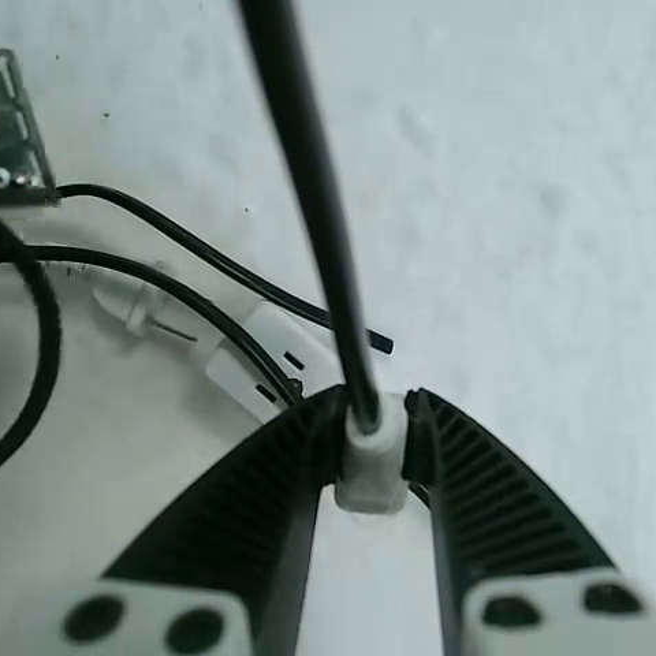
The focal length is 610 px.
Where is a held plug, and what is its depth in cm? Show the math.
Pixel: (368, 468)
Edges: (345, 452), (405, 452)
Apparent size = 405 - 345 = 60 px
True size ≈ 1.2 cm
Distance from the camera = focal length · true size / apparent size = 610 · 1.2 / 60 = 12.2 cm
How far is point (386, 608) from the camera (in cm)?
19.2
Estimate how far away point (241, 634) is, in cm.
7.0
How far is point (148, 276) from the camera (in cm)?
18.4
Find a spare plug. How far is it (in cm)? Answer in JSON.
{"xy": [252, 362], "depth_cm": 17.5}
